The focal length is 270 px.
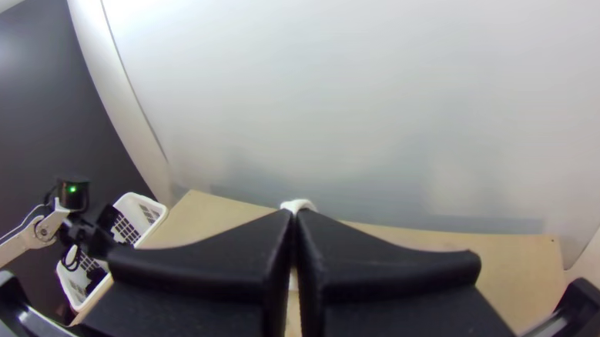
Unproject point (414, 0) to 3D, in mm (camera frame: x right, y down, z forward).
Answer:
(222, -314, 394)

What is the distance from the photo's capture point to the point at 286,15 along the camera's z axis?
529 mm

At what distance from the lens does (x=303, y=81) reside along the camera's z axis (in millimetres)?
626

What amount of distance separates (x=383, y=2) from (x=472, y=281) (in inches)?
20.95

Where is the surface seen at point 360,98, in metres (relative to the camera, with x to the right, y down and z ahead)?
(0.140, -0.160, 0.588)

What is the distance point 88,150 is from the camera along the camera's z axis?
1295 mm

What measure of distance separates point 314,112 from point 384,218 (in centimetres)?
39.5

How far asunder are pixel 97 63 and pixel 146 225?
0.95m

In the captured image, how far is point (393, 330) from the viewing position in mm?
34

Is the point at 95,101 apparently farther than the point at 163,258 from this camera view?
Yes

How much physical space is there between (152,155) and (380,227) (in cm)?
124.3

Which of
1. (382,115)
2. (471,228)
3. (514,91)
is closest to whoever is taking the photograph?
(514,91)

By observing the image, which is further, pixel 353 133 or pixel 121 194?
pixel 121 194

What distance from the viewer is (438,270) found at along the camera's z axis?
0.04 meters

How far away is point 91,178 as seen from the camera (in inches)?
52.41

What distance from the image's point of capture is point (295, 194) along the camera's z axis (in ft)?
2.98

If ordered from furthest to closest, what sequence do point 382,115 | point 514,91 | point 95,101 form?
point 95,101
point 382,115
point 514,91

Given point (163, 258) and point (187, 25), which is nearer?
point (163, 258)

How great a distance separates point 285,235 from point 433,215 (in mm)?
743

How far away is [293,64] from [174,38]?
447mm

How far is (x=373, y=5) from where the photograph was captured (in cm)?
43.7

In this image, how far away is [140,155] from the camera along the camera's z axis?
4.662 ft

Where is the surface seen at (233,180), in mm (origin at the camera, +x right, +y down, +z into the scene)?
(-264, 50, 1037)
